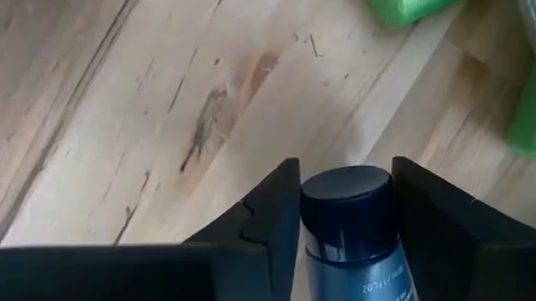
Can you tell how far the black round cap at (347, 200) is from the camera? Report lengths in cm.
Around 8.6 centimetres.
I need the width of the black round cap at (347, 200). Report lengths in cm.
It's about 2.5 centimetres across.
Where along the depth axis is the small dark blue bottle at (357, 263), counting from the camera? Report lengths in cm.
Maybe 8.5 centimetres.
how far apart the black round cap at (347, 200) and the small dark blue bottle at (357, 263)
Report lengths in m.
Around 0.016 metres.
